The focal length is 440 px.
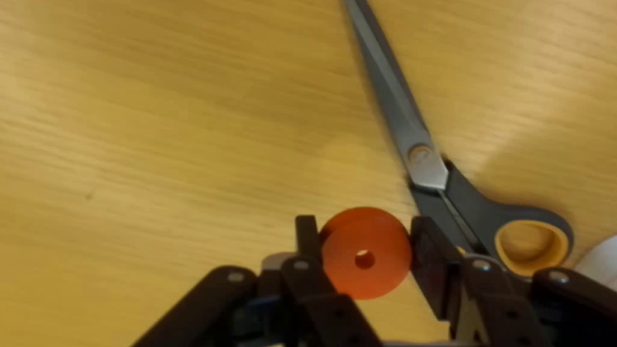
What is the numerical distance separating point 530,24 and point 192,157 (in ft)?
0.511

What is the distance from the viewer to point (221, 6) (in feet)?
0.580

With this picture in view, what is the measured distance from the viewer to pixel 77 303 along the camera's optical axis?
0.242 m

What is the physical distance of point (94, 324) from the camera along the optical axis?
25.0 cm

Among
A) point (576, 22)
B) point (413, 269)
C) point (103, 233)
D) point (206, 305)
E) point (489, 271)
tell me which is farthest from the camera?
point (103, 233)

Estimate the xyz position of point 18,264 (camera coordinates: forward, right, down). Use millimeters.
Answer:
(229, -157, 49)

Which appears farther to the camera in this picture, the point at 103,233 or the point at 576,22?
the point at 103,233

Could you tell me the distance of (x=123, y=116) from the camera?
0.640ft

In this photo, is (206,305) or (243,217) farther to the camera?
(243,217)

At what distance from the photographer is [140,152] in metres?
0.203

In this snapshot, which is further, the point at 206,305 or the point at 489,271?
the point at 489,271

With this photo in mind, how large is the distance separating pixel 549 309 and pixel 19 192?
0.744 feet

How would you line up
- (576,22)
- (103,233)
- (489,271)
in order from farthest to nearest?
(103,233) → (576,22) → (489,271)

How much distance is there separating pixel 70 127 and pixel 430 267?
165 millimetres

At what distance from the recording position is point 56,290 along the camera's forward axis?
238 mm

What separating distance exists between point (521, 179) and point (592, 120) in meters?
0.039

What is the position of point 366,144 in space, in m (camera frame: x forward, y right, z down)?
(0.207, 0.027, -0.013)

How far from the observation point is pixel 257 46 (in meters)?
0.185

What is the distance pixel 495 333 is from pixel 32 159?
20.6 cm

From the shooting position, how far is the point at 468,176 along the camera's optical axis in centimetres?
21.8

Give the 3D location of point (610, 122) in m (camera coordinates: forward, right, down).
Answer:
(0.209, 0.137, -0.023)

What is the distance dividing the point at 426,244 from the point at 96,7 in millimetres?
156

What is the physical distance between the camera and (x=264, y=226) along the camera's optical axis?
0.736 ft
